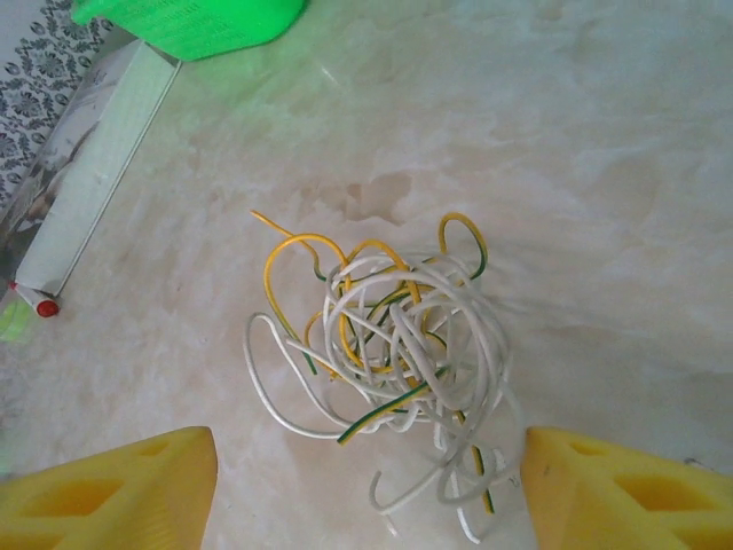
Projected onto the approach axis, the distance from the fingertips to the red-tipped marker comes to 28.0 cm.
The teal basket at (191, 29) lies to the gripper's left.
The left/right displacement of the red-tipped marker relative to the tool tip is 28.7 cm left.
Counting only the direction the gripper points, the teal basket at (191, 29) is ahead of the jaw tips by 34.3 cm.
